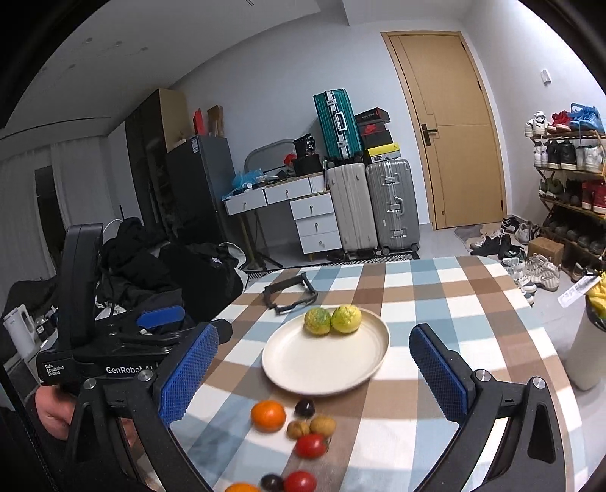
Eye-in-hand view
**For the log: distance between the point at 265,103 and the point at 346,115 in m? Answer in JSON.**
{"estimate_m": 1.1}

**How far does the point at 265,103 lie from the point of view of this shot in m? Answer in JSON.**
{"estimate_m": 2.0}

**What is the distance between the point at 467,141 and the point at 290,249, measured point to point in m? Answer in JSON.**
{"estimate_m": 2.2}

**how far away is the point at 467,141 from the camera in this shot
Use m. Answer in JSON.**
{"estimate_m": 1.7}

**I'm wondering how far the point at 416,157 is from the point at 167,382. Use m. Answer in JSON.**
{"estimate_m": 2.4}

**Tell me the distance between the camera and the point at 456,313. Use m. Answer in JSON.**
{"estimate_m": 0.3}

